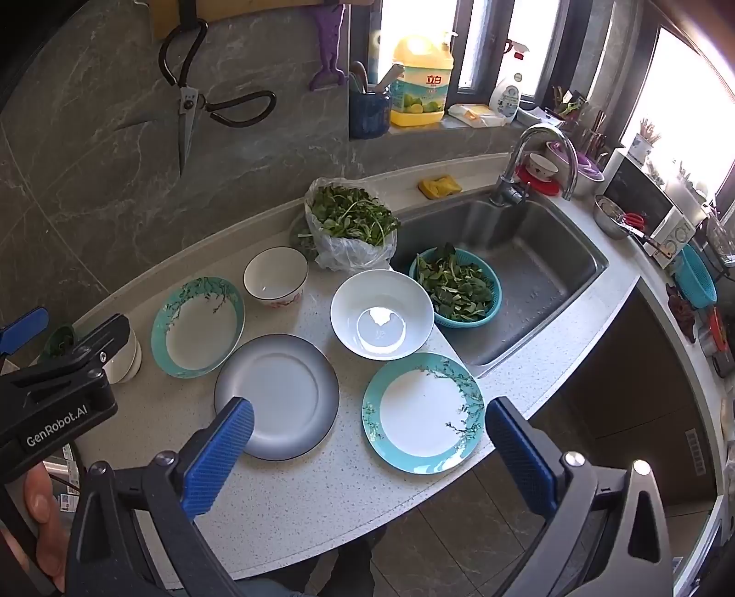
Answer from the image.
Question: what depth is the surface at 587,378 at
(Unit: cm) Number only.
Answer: 107

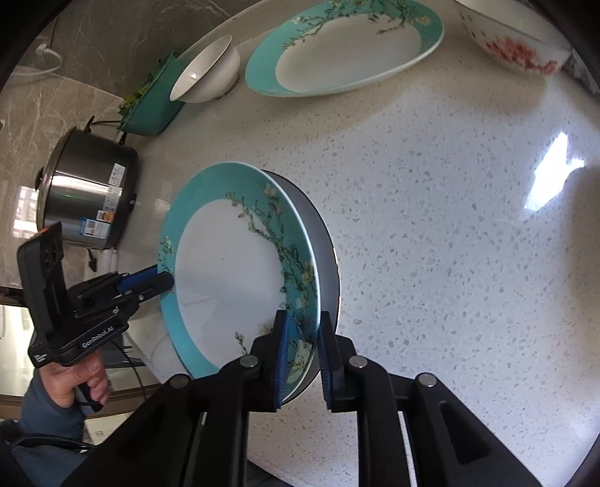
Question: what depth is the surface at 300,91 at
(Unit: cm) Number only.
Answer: 17

